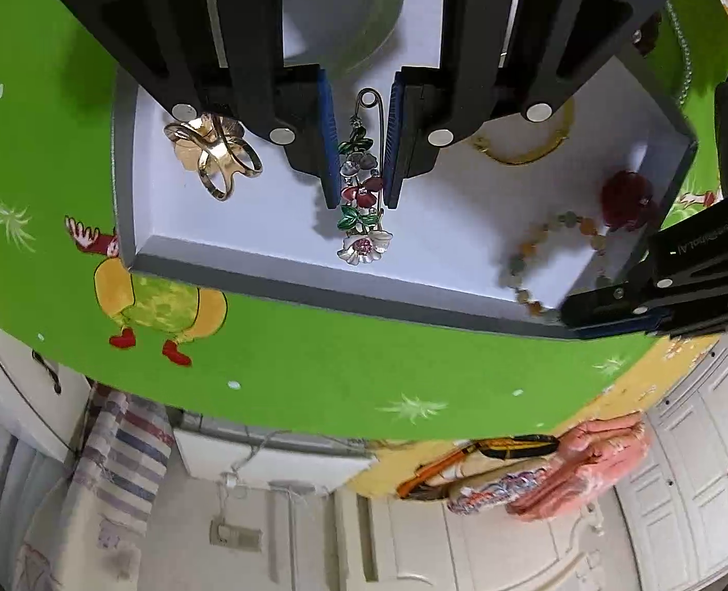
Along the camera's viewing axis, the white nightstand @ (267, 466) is 30.2 inches out.
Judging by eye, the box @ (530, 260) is 6.9 inches from the camera.
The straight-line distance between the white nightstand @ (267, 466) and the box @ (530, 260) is 33.8 inches.
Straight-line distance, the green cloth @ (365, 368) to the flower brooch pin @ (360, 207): 5.7 inches.
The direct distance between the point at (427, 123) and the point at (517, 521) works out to 65.6 inches.
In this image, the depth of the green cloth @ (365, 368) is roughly 9.3 inches.
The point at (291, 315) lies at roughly 7.6 inches from the camera.
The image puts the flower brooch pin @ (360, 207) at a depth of 4.9 inches.
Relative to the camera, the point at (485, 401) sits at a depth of 11.7 inches.
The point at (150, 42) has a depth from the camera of 1.6 inches.
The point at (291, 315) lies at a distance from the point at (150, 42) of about 6.6 inches.
